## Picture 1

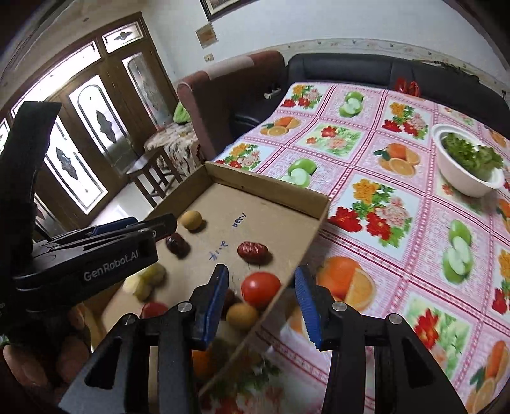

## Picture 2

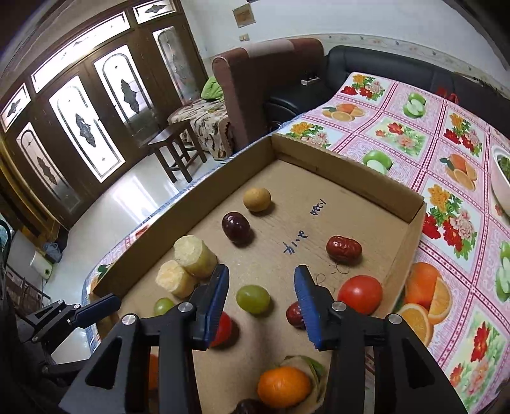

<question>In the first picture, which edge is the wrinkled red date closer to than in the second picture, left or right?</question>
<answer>left</answer>
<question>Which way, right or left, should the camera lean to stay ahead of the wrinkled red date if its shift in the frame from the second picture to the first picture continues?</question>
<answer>left</answer>
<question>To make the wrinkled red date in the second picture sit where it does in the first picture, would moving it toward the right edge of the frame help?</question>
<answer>no</answer>
